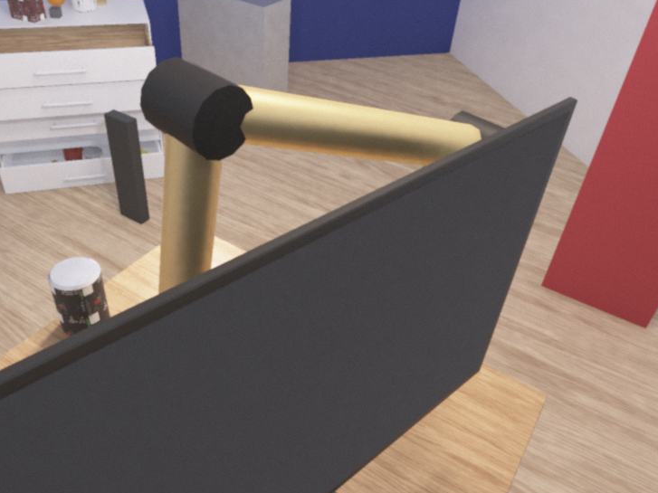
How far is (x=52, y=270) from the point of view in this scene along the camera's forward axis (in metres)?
0.891

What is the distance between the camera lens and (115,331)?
285 millimetres

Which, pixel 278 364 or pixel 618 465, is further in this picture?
pixel 618 465

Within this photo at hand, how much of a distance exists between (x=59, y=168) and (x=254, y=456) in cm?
226.4

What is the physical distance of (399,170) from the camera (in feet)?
9.169

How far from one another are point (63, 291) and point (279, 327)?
23.69 inches

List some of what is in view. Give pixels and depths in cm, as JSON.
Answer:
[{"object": "can", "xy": [78, 294], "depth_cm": 87.7}]

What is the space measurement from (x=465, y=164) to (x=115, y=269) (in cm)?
188.8

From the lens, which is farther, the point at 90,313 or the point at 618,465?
the point at 618,465

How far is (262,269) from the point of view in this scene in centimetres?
33.9

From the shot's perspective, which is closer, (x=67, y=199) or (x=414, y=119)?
(x=414, y=119)

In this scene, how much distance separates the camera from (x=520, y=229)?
594mm

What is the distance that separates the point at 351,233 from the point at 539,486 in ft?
4.846

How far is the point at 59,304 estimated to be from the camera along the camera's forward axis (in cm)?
89.1

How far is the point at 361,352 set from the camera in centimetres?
48.5

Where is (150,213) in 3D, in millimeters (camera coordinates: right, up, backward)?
(-706, 129, -2390)

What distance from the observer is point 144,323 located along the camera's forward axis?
11.63 inches

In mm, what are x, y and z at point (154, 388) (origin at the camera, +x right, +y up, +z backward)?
(-94, -77, -326)
